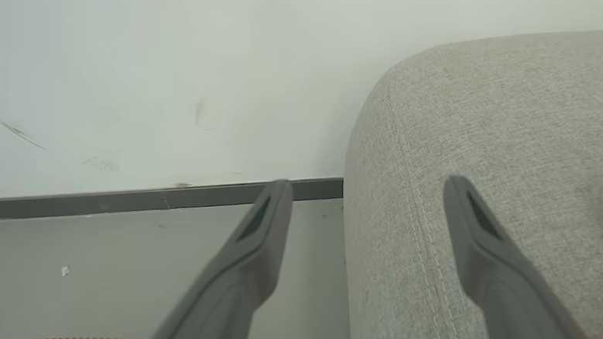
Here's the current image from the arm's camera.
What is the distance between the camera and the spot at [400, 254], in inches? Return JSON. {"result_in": 7.8}
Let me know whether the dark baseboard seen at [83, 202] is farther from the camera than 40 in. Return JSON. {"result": false}
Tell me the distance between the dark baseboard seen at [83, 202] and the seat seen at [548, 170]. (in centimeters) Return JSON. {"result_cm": 67.0}
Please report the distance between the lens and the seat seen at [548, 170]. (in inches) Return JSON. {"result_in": 6.8}
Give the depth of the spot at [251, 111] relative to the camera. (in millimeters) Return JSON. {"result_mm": 516}
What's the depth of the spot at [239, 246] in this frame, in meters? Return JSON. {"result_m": 0.084}
